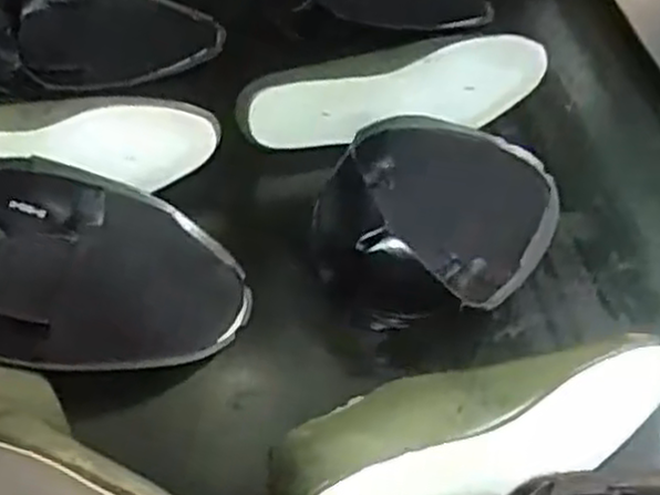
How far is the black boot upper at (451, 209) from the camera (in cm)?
71.8
